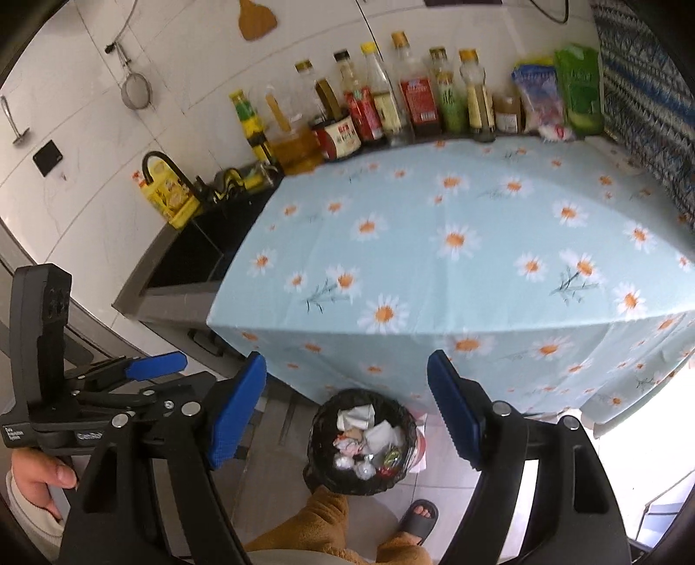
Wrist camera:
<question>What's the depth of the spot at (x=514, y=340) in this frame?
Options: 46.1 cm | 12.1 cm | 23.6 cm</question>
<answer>23.6 cm</answer>
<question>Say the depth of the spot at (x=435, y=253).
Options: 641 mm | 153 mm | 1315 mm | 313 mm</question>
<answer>313 mm</answer>
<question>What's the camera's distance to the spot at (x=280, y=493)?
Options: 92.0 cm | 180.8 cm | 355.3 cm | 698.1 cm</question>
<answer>92.0 cm</answer>
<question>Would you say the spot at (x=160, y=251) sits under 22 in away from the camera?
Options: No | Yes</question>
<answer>No</answer>
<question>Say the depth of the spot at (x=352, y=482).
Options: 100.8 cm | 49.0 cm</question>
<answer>49.0 cm</answer>
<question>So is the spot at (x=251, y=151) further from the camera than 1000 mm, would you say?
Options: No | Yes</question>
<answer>No</answer>
